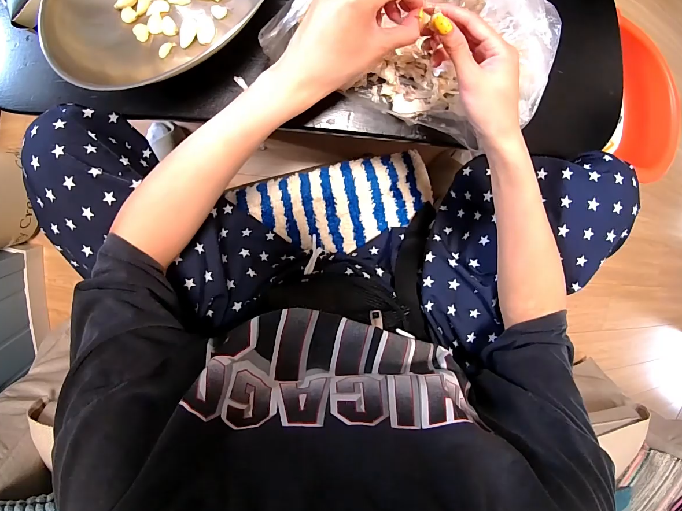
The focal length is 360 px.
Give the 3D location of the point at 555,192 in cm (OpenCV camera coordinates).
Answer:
(23.0, -6.6, 32.8)

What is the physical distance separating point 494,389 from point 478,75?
27.3 cm

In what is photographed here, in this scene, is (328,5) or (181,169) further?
(181,169)

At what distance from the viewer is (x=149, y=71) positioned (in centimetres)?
28.8

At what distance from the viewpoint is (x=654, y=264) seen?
3.028 ft

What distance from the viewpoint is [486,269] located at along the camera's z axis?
1.254ft

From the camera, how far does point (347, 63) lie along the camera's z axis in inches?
8.72

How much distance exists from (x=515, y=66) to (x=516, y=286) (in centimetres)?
20.7

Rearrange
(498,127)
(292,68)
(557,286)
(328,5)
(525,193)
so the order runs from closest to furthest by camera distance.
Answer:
1. (328,5)
2. (292,68)
3. (498,127)
4. (525,193)
5. (557,286)

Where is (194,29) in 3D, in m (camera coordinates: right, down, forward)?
(-0.150, -0.227, 0.285)

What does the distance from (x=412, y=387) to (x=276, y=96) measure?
9.27 inches

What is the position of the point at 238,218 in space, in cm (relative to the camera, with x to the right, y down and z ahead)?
(-11.9, -4.2, 40.1)

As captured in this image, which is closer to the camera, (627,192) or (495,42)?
(495,42)

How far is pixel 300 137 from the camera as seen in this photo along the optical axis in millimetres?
745

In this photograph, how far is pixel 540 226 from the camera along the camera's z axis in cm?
28.9

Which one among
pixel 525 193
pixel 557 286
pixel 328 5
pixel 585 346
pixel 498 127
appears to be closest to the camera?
pixel 328 5

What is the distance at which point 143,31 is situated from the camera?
0.279m

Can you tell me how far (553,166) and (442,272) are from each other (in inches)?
7.03

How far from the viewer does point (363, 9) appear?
0.189 m

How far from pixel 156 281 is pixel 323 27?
23.1cm

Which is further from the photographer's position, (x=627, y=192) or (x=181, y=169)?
(x=627, y=192)

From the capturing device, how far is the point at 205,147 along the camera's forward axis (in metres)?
0.236

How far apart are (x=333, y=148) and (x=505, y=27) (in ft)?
1.791
